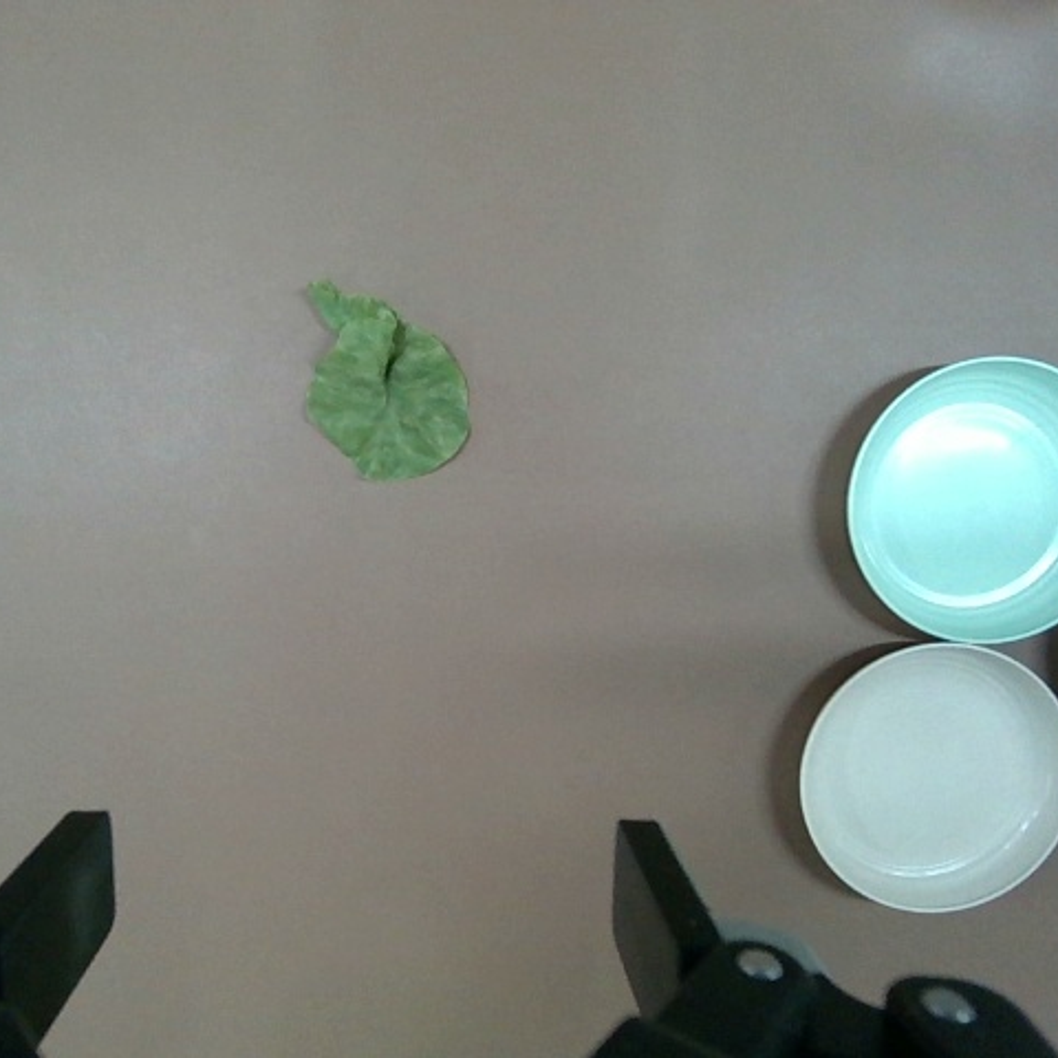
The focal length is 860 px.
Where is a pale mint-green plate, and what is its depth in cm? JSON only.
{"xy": [981, 490], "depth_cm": 60.0}
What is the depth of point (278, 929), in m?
0.637
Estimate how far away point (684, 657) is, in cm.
61.9
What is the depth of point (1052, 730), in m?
0.608
